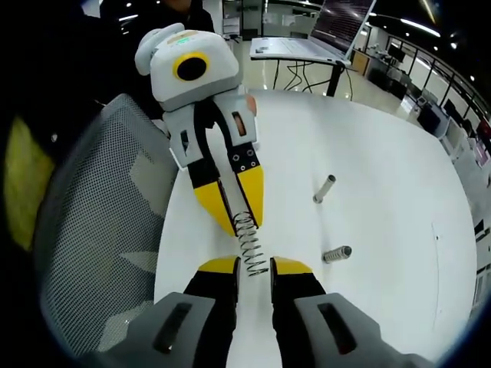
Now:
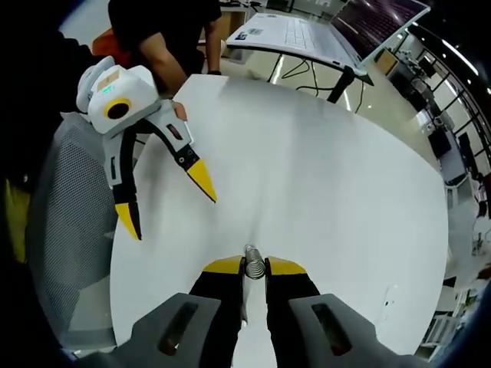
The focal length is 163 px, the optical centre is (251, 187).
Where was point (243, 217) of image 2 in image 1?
[304, 176]
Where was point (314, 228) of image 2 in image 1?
[358, 177]
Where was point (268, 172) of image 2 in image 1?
[309, 144]
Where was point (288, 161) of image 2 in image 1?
[320, 136]
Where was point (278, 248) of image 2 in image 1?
[340, 195]
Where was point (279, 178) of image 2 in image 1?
[319, 147]
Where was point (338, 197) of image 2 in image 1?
[365, 155]
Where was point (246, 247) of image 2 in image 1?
[316, 196]
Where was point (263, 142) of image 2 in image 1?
[297, 126]
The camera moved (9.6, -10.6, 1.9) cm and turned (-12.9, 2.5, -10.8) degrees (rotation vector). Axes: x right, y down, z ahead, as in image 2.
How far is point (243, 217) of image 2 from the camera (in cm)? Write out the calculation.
In image 1: (304, 176)
Lens distortion: small
Without the rotation = (304, 176) rotated by (12.9, -2.5, 10.8) degrees = (303, 148)
Disparity in y = 148 − 217 = -69 px
Pixels from centre = 148 − 187 = -39 px
Depth = (focal length × move down − pixels from centre × move ahead) / disparity = (163 × (-10.6) − (-39) × 1.9) / (-69) = (-1727.8 − (-74.1)) / (-69) = -1653.7 / (-69) = 24.0 cm
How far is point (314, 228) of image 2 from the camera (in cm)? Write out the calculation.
In image 1: (358, 177)
Lens distortion: too large to triangulate
Depth by eye ≈ 24.6 cm
